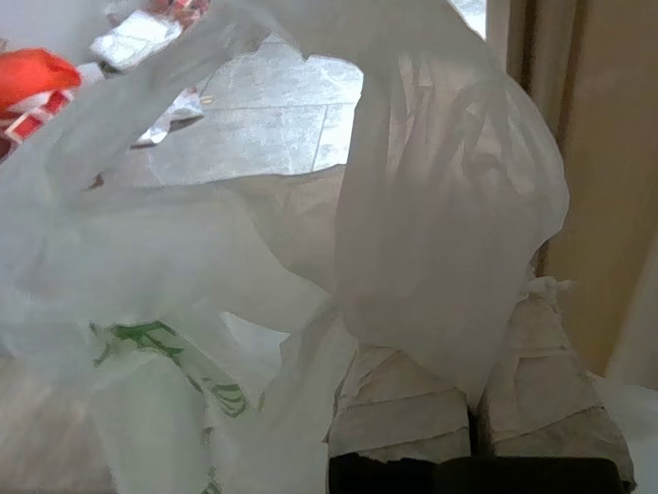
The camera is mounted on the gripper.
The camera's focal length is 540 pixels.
estimated depth of the surface at (581,181) (cm) = 31
the surface at (49,11) distance to camera (cm) = 163
viewer distance to the surface at (603,155) (cm) = 30
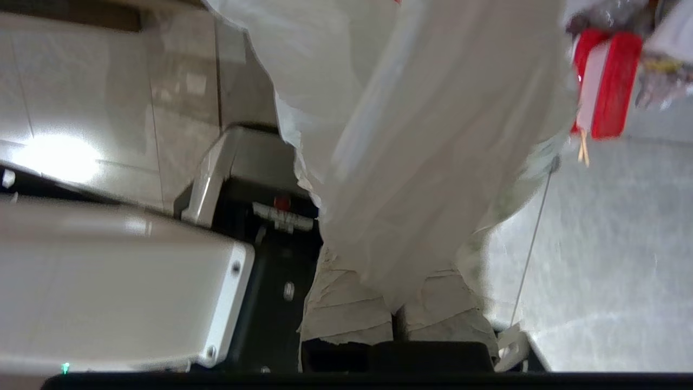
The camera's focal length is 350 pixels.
estimated depth of the surface at (84,91) (cm) = 111
the red packet at (603,81) distance to camera (cm) = 55
viewer distance to the surface at (564,232) (cm) = 72
